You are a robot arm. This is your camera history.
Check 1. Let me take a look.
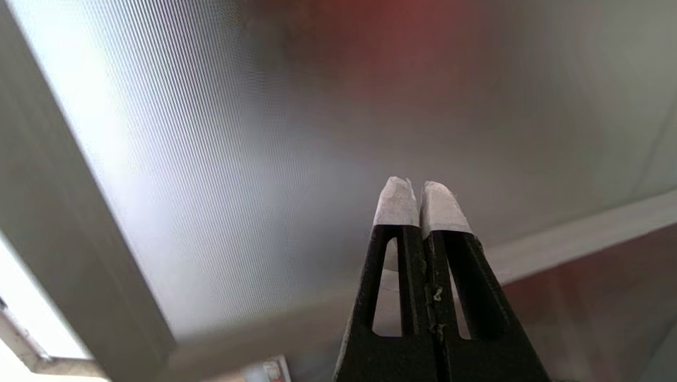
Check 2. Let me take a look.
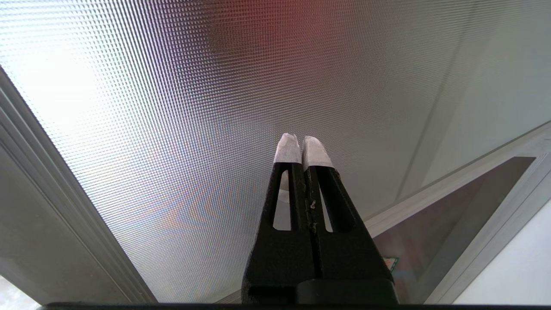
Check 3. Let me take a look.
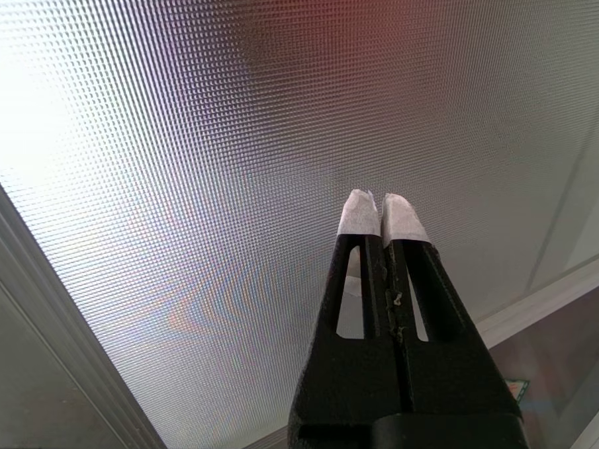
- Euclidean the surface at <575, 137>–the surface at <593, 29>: 85 mm.
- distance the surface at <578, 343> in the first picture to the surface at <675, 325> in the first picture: 109 mm.
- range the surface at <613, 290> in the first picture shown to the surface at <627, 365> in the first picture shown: 159 mm.
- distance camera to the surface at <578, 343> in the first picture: 529 mm.
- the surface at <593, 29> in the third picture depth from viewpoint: 277 mm.
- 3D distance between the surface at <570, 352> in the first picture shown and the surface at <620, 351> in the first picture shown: 61 mm.
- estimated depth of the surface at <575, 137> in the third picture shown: 328 mm.
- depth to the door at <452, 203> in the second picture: 483 mm.
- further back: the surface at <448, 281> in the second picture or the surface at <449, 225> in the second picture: The surface at <448, 281> in the second picture.
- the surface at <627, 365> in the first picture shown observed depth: 548 mm.
